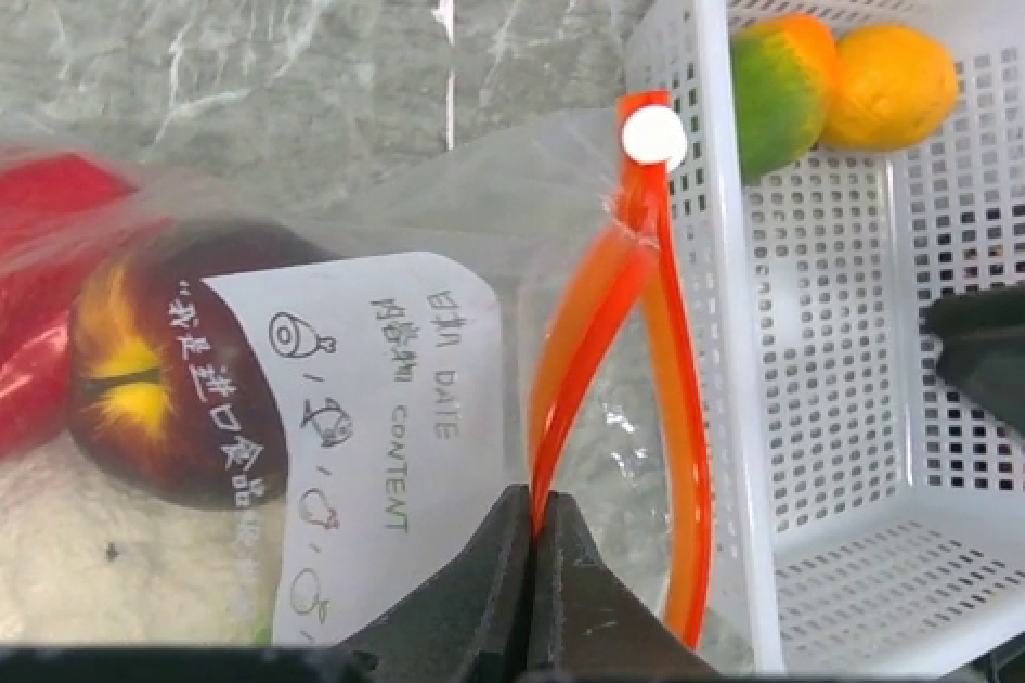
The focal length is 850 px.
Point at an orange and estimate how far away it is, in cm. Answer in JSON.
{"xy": [896, 98], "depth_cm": 42.8}
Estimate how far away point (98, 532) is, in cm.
23.6
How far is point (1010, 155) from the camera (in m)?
0.46
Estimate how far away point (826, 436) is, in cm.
49.1
